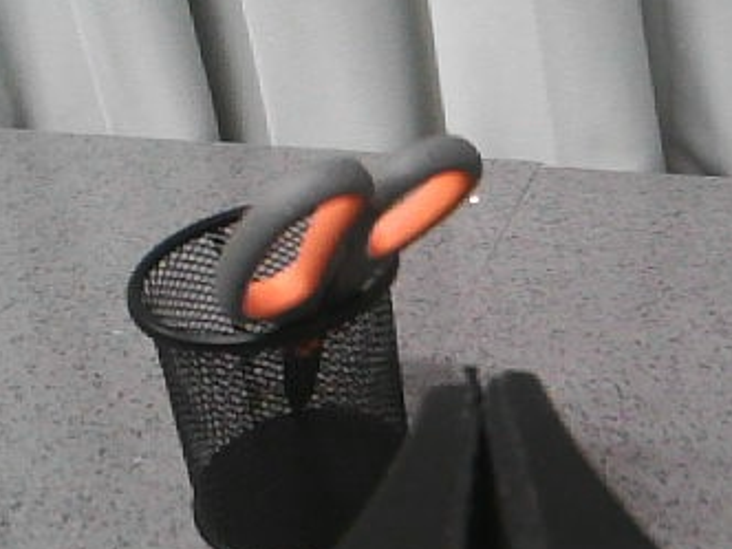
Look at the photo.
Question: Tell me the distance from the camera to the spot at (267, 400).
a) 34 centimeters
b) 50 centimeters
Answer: a

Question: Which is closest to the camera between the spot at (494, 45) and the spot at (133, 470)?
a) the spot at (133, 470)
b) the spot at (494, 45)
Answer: a

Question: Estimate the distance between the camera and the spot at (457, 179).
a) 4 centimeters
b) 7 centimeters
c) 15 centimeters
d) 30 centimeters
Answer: d

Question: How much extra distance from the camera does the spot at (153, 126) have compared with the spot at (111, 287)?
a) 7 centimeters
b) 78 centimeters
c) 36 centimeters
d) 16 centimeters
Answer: d

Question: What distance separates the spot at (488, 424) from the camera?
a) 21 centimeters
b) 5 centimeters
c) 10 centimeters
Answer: c

